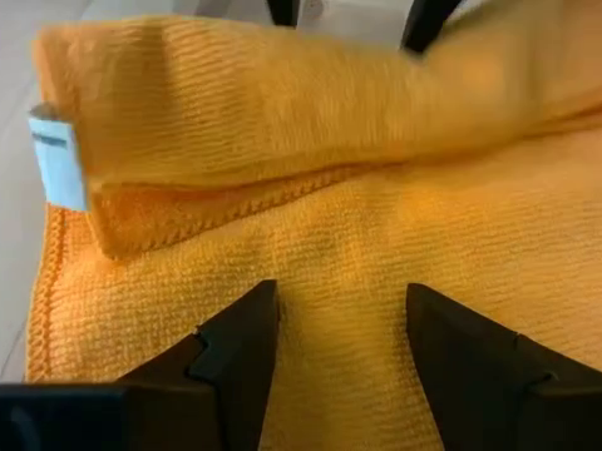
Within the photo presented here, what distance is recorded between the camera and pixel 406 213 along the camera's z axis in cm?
11.7

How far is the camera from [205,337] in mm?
73

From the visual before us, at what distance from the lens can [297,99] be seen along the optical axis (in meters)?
0.11

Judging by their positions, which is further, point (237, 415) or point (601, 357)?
point (601, 357)

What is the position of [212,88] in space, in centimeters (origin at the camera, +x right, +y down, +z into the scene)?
(-2.2, -3.4, 10.2)

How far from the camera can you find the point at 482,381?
0.224ft

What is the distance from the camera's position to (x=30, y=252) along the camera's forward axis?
0.376 feet

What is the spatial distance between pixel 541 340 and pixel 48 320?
12.5cm

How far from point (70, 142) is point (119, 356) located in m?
0.05

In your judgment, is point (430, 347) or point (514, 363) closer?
point (514, 363)

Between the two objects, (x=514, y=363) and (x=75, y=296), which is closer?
(x=514, y=363)

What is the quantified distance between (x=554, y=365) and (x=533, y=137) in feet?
0.30

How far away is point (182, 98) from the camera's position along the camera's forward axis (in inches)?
4.01

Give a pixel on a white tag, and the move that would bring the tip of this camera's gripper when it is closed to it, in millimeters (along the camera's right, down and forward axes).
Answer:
(54, 158), offset (-70, -36, -13)

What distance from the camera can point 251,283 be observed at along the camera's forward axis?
10.7 centimetres

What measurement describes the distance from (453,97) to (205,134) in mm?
72

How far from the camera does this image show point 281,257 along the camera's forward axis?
0.11 metres

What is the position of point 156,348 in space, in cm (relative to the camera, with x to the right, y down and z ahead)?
(-3.5, 3.0, 9.8)
